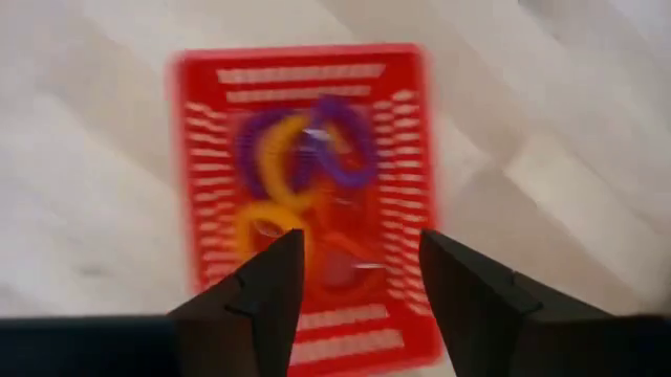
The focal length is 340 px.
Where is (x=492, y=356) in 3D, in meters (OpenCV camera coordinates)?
(0.032, 0.034, 0.068)

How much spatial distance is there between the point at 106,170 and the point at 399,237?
176mm

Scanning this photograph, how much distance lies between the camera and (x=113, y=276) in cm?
19.6

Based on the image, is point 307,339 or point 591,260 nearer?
point 307,339

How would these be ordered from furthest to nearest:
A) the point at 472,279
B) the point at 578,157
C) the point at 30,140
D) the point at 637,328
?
the point at 578,157 → the point at 30,140 → the point at 472,279 → the point at 637,328

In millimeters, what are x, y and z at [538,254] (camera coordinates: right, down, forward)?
(140, 47, 231)

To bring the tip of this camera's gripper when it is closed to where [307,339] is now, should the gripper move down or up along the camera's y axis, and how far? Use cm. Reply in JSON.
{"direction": "down", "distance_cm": 7.3}

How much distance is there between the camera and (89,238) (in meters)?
0.194

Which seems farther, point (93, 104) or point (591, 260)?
point (591, 260)

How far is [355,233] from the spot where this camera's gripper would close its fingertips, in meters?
0.104

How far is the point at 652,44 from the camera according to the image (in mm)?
237

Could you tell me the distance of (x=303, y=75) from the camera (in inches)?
7.52

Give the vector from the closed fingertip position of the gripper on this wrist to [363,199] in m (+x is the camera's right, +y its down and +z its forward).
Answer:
(0.008, -0.010, 0.103)

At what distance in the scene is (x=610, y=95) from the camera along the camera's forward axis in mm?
234

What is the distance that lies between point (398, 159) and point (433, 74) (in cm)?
6.2

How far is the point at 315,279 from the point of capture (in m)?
0.210

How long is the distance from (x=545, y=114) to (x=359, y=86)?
130 mm

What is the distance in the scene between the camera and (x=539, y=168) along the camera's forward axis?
0.229 metres

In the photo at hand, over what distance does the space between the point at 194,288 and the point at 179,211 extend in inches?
1.85

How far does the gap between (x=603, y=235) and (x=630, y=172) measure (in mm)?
49

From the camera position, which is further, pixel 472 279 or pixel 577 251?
pixel 577 251

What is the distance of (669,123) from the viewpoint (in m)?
0.241

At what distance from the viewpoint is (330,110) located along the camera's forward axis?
20.5 cm

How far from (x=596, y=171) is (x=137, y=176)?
298mm

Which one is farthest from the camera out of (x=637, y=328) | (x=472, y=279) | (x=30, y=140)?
(x=30, y=140)

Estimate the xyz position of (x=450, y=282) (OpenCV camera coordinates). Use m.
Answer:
(0.029, 0.024, 0.085)

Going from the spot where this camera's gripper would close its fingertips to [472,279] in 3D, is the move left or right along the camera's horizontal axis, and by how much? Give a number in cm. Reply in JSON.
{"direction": "right", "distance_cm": 2.0}
